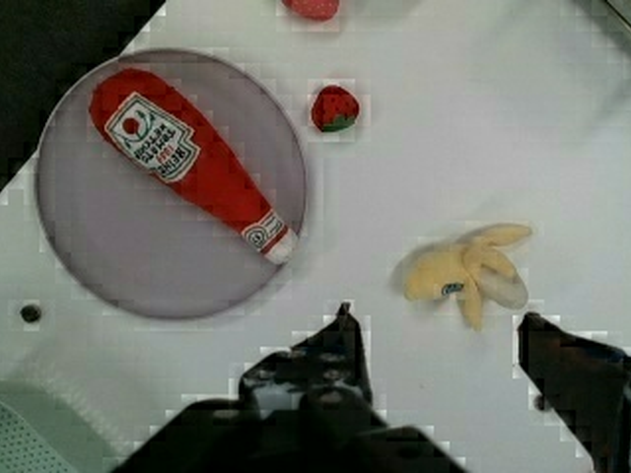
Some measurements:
Q: what depth is the banana seen at (464, 274) at
A: Around 57.7 centimetres
Q: Can you tell how far point (251, 253) is from the camera?
A: Around 57.9 centimetres
Q: Point (308, 269) — depth?
A: Around 58.4 centimetres
Q: what depth is point (158, 162) at
A: Around 52.3 centimetres
Q: How far is point (215, 237) from where the picture was taken?
A: Around 57.9 centimetres
Q: Can you measure the banana seen at (464, 274) to point (215, 237)?
A: Around 23.9 centimetres
